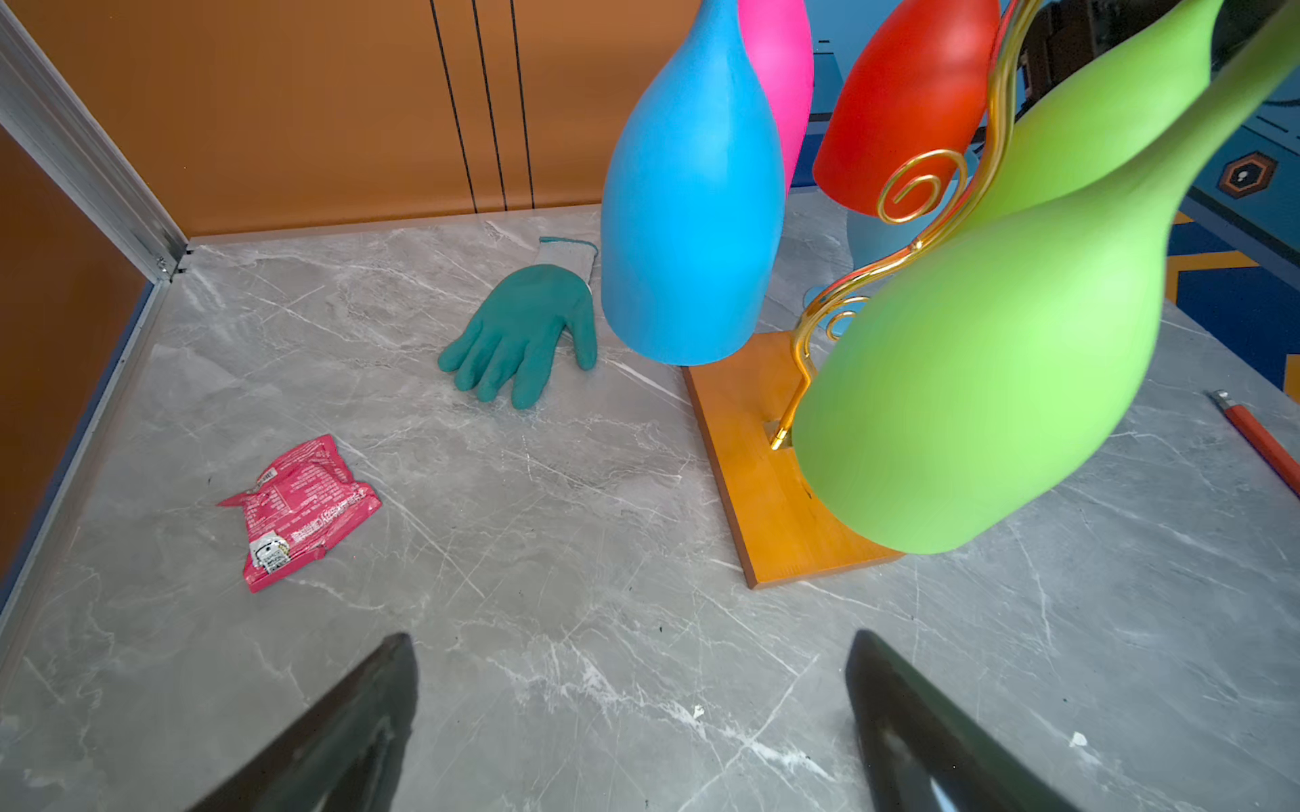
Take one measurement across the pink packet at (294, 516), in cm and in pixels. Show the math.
Real size ≈ 7.9 cm
Endpoints: (261, 475), (325, 556)
Apparent size = √((325 − 261)² + (556 − 475)²) = 103 px
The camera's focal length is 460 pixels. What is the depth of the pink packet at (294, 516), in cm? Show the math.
Distance = focal length × real size ÷ apparent size = 460 × 7.9 ÷ 103 = 35.3 cm
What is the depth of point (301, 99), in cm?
45.3
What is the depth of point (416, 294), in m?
0.470
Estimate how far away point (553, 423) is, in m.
0.397
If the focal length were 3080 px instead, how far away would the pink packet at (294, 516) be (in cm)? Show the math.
Distance = focal length × real size ÷ apparent size = 3080 × 7.9 ÷ 103 = 236.2 cm
